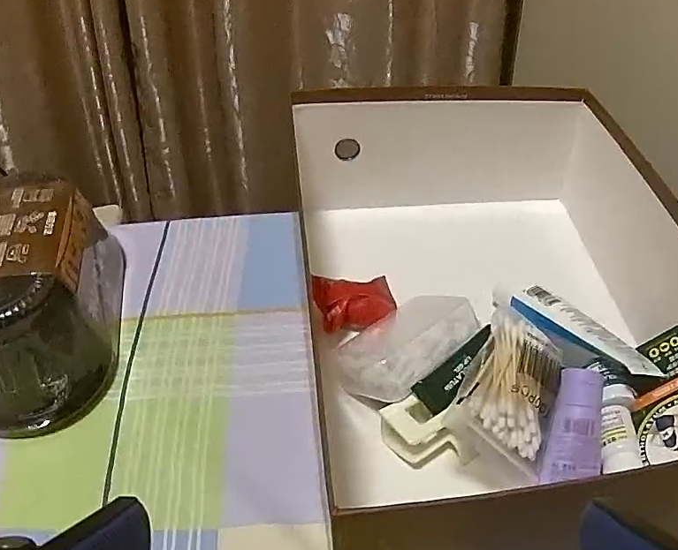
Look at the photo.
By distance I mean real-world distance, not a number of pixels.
| Euclidean the spot at (x=658, y=19)–the spot at (x=233, y=110) | 0.902 m. |
| additional distance the spot at (x=233, y=110) beyond the spot at (x=280, y=383) | 0.968 m. |
| the spot at (x=285, y=479) camera range | 0.366 m. |
| more distant of the spot at (x=133, y=50) / the spot at (x=293, y=342) | The spot at (x=133, y=50). |
| est. distance the spot at (x=293, y=342) to the spot at (x=249, y=82) | 1.032 m. |
| the spot at (x=285, y=479) → the spot at (x=280, y=383) length | 0.071 m. |
